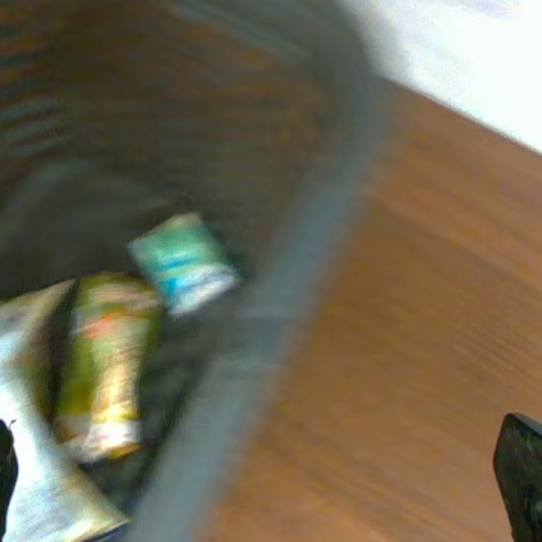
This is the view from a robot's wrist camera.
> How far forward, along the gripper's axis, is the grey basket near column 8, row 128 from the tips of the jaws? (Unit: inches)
I'd say 14.3 in.
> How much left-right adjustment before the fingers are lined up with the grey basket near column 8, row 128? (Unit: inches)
8.6 in to the left.
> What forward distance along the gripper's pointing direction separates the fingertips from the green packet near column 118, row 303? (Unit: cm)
About 25.8 cm.
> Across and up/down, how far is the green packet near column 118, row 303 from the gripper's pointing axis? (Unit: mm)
Move 109 mm to the left and 116 mm down.
